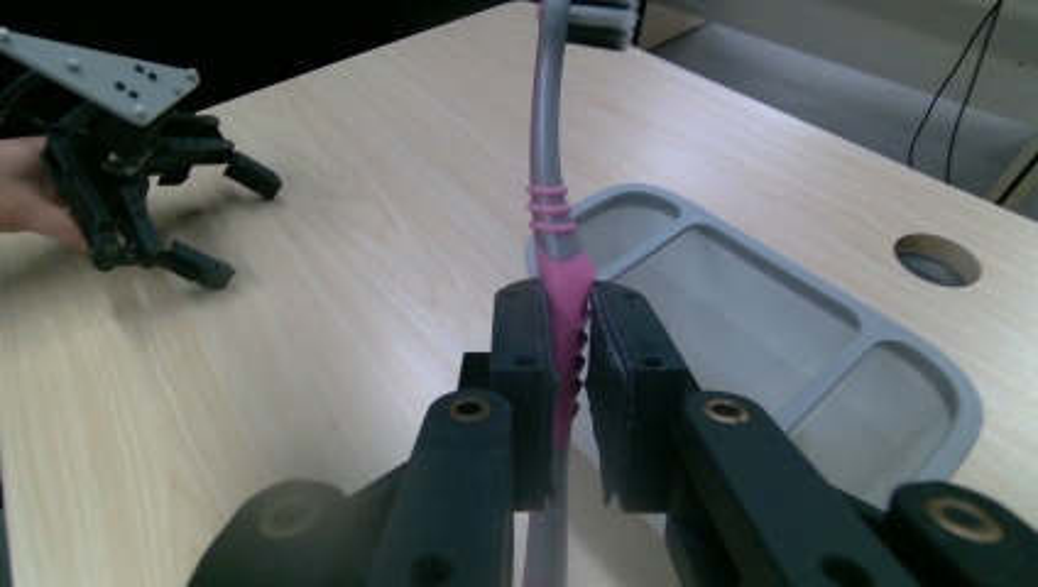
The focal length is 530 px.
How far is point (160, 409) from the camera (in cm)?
30.2
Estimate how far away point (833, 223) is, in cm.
37.3
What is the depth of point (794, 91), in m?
1.56
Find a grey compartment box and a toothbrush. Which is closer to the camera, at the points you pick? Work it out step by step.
Grey compartment box: pixel (784, 343), depth ≈ 21.5 cm
Toothbrush: pixel (608, 33), depth ≈ 9.4 cm
Compare the depths: 9.4 < 21.5
Closer: toothbrush
